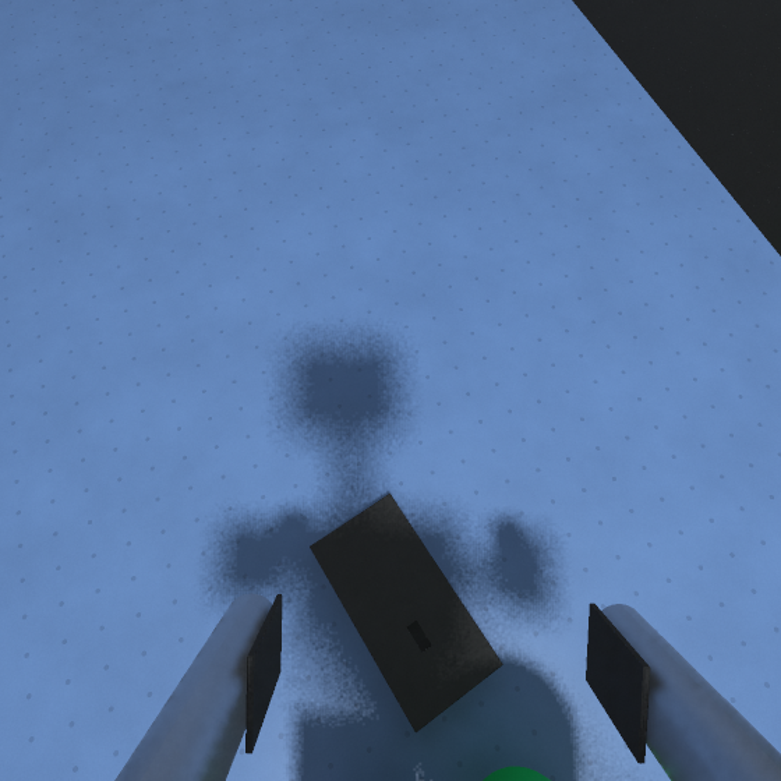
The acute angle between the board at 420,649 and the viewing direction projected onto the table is 30 deg.
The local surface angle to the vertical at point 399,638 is 90 deg.
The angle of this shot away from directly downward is 23 deg.
